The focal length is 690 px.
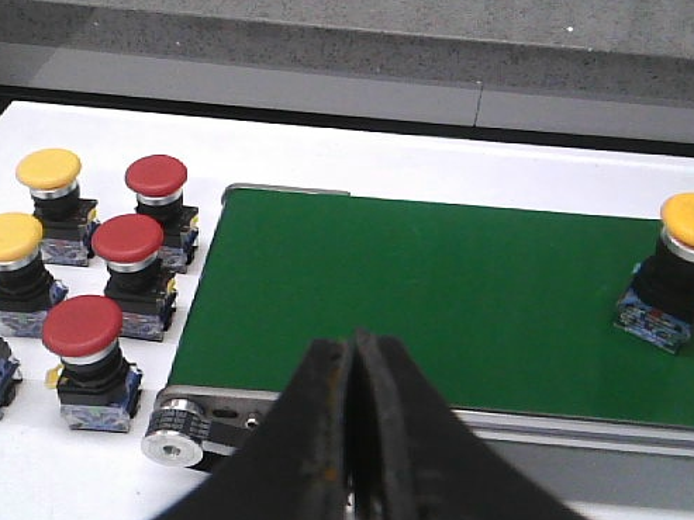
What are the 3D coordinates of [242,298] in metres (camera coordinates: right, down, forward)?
(-0.055, 0.020, 0.366)

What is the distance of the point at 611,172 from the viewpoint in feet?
1.89

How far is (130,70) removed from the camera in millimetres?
591

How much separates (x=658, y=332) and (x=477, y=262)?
0.10 m

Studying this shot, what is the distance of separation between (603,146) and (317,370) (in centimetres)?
56.4

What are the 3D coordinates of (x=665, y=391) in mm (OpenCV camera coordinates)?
(152, 63, 336)

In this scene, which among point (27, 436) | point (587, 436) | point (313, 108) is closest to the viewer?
point (587, 436)

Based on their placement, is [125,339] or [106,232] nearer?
[106,232]

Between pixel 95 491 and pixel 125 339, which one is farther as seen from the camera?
pixel 125 339

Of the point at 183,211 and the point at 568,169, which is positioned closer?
the point at 183,211

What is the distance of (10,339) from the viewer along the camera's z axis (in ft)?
1.40

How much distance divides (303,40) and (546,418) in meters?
0.36

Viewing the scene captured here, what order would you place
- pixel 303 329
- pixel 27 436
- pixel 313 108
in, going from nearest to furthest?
1. pixel 303 329
2. pixel 27 436
3. pixel 313 108

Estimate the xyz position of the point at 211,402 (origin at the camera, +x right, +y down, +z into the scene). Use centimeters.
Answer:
(-6.2, 6.6, 32.4)

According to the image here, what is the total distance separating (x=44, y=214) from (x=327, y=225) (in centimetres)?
18.4

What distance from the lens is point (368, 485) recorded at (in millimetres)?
104

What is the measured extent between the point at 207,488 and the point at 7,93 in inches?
25.49

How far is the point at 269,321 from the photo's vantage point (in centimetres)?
35.6

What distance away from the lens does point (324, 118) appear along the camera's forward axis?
1.996 ft

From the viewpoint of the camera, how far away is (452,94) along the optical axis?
57.5 cm

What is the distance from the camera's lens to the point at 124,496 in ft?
1.18

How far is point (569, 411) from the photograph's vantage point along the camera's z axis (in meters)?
0.33

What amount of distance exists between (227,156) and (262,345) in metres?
0.26
